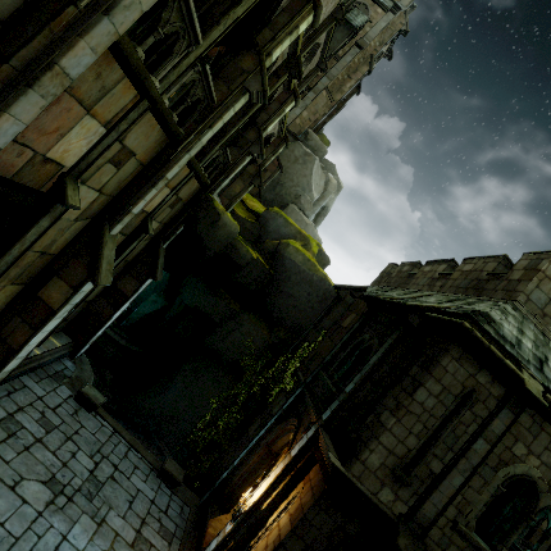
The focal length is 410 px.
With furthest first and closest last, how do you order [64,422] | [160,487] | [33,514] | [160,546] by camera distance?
1. [160,487]
2. [64,422]
3. [160,546]
4. [33,514]

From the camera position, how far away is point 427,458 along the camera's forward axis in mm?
9475

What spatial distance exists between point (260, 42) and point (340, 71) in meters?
24.0

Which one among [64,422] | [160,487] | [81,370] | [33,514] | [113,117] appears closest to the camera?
[113,117]

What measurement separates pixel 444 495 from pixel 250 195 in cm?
2206

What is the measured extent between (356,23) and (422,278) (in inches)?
848

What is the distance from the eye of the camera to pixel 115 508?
39.7 ft

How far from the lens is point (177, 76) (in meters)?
8.49

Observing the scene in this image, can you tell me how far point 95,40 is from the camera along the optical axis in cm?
519

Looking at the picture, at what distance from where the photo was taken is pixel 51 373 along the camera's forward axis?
588 inches

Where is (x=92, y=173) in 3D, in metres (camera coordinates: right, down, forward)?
(-3.98, -2.26, 8.92)

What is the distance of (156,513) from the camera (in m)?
13.3

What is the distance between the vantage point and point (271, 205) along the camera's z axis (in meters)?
30.9

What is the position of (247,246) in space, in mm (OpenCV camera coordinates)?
(-1365, -1516, 20501)

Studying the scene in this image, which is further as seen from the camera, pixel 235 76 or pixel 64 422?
pixel 64 422

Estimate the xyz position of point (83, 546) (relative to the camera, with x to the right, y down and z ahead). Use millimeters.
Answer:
(-4515, 6349, 10322)

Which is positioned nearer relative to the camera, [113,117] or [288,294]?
[113,117]

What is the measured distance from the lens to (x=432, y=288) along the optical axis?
16.5m

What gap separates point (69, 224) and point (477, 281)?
1241 cm

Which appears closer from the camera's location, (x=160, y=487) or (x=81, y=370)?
(x=160, y=487)

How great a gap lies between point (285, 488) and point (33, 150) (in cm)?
974

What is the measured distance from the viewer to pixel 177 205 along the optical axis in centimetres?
1606

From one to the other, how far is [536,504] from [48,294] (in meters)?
12.7
